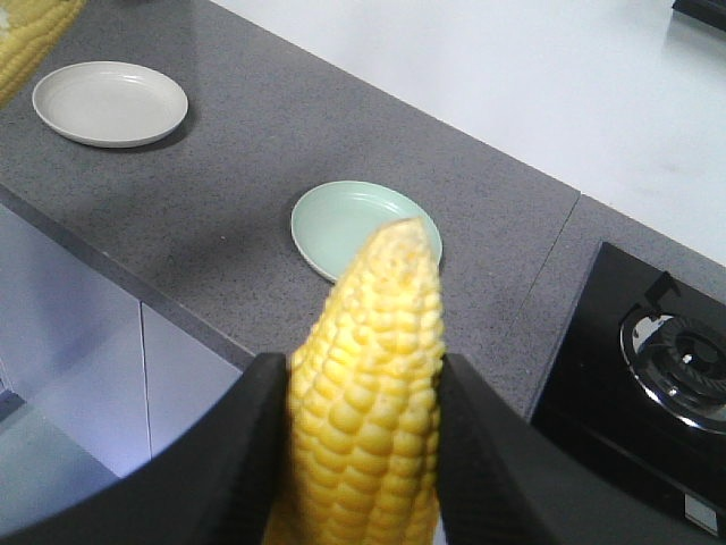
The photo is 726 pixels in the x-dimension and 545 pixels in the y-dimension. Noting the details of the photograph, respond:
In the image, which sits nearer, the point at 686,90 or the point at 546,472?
the point at 546,472

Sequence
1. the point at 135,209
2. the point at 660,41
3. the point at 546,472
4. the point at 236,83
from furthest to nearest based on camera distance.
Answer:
1. the point at 236,83
2. the point at 660,41
3. the point at 135,209
4. the point at 546,472

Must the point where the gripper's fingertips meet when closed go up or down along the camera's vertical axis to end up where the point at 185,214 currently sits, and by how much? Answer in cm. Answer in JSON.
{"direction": "up", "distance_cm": 7.9}

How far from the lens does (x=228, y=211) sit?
0.719 m

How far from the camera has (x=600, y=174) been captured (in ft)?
2.997

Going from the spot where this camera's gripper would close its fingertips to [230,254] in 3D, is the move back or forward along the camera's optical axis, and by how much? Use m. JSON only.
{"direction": "forward", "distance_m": 0.550}

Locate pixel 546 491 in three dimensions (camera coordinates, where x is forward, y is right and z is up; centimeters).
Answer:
(7.0, 2.2, -2.9)

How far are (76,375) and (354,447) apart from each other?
38.34 inches

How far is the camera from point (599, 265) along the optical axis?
80.9cm

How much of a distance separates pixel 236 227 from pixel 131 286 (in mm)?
141

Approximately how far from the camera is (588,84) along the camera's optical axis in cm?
84.9

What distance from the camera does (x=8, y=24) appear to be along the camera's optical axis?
0.290 metres

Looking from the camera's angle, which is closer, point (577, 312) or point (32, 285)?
point (577, 312)

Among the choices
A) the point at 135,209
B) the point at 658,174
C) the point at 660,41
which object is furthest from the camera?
the point at 658,174

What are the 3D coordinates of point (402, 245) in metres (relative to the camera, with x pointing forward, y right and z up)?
(0.116, 0.008, 0.002)

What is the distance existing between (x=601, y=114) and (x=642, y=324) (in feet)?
1.090

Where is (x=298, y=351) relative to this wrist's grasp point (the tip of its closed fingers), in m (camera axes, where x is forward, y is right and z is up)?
(0.003, -0.014, 0.009)

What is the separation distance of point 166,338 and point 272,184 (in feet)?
0.811

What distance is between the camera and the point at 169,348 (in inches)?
27.46

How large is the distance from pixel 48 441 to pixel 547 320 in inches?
47.55

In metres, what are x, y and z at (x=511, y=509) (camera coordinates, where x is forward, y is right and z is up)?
(0.068, 0.018, -0.031)

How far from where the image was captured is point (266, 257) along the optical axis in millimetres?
680

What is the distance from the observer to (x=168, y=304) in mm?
619

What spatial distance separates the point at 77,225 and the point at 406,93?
0.601 m

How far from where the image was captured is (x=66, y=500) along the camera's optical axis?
125.4cm

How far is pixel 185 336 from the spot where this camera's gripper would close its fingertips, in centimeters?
57.6

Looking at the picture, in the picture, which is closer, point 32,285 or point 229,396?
point 229,396
